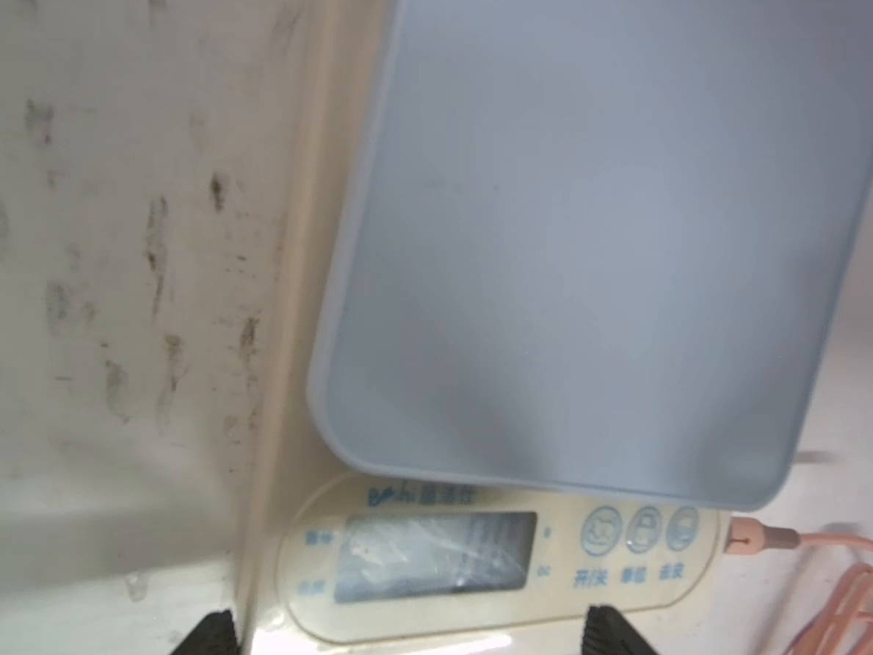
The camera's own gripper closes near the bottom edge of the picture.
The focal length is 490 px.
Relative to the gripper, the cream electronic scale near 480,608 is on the right.
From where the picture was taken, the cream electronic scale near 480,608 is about four inches away.
